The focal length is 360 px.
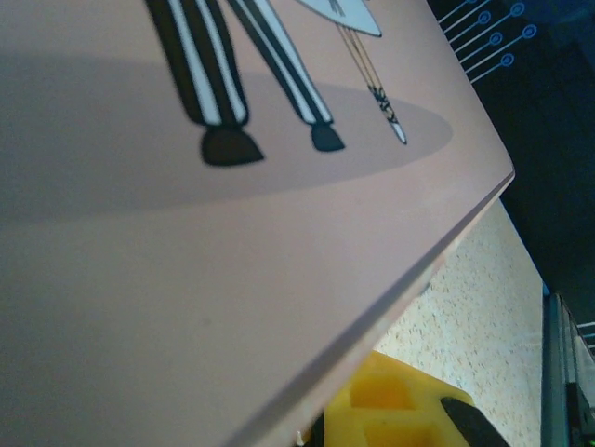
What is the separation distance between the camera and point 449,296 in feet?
0.87

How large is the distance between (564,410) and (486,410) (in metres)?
0.19

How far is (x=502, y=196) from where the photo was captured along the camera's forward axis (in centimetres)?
59.4

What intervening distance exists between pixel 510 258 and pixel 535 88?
27.4 cm

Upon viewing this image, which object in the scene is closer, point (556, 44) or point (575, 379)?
point (575, 379)

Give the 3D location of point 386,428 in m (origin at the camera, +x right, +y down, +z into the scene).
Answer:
(0.014, 0.033, 0.057)

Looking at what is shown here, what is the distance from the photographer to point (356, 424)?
0.186 ft

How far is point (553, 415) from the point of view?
1.068ft

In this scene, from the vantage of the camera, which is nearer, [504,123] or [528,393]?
[528,393]

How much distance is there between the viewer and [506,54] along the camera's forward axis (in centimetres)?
54.3

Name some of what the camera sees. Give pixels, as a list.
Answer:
- pink lid [187, 280]

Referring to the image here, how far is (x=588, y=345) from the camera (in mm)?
572

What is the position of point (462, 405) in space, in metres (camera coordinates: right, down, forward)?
(0.028, 0.031, 0.060)

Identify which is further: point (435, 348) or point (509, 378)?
point (509, 378)

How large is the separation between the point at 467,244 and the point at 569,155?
1.090ft

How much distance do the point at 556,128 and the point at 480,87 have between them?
127mm

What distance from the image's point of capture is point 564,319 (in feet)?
1.76

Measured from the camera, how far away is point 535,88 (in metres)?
0.53
